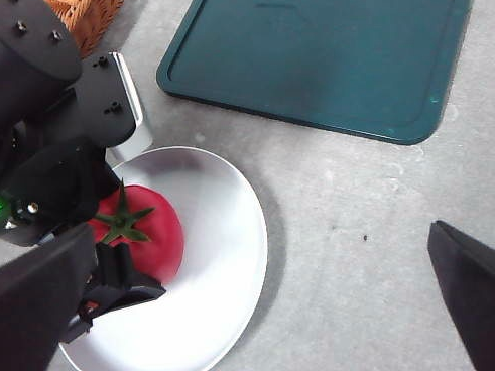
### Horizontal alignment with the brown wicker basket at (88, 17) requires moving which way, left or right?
Left.

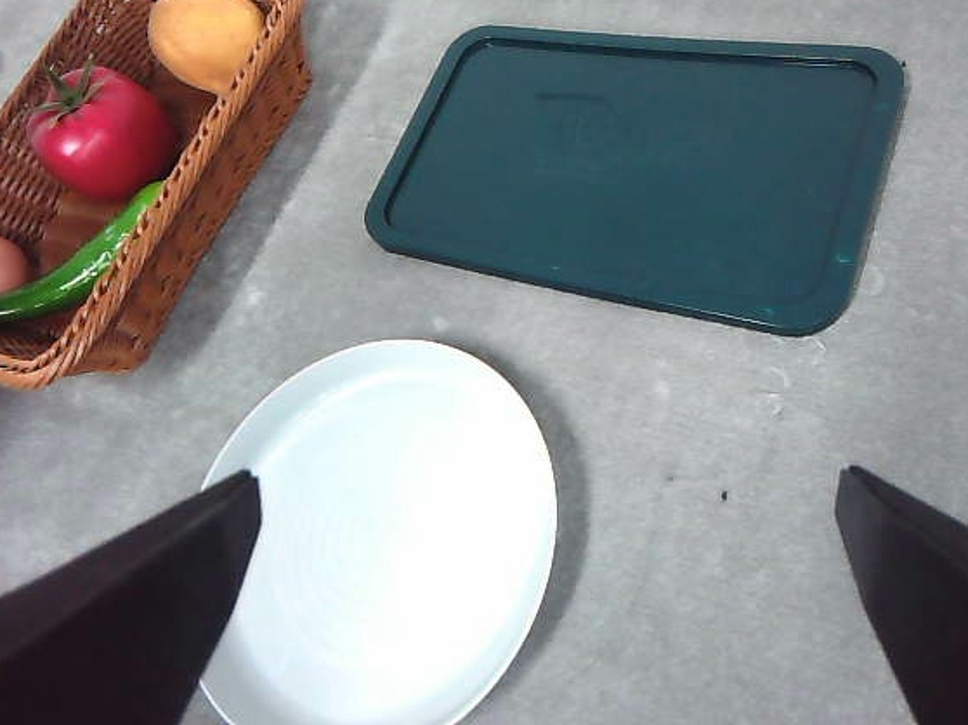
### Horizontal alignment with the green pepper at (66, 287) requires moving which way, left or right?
Left.

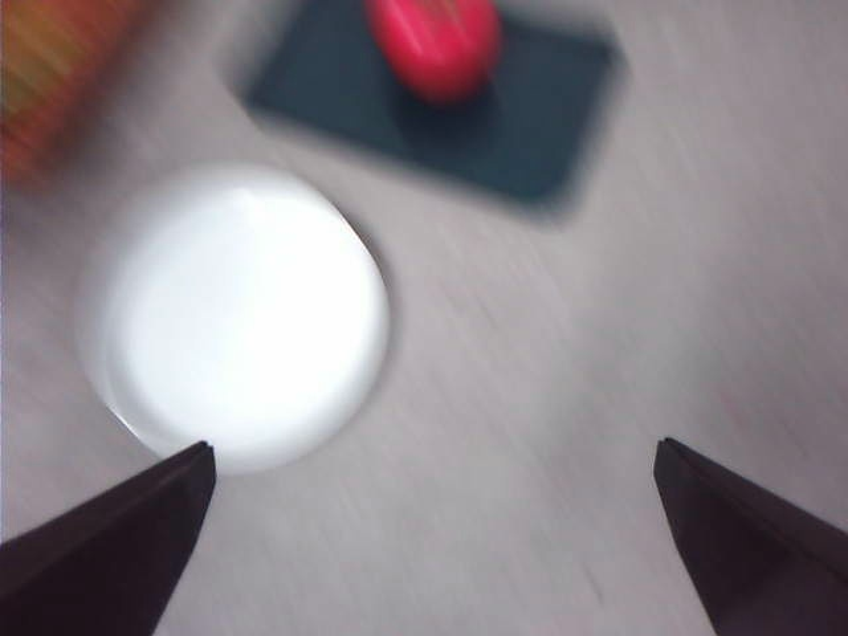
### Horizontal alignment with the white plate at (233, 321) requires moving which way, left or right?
Left.

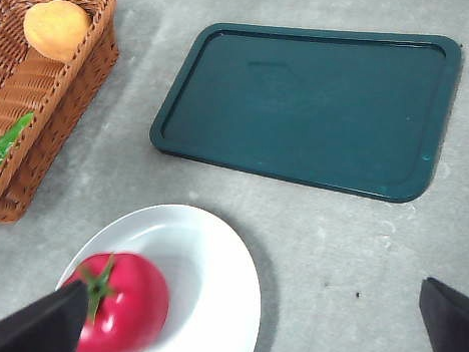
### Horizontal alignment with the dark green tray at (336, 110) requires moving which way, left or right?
Right.

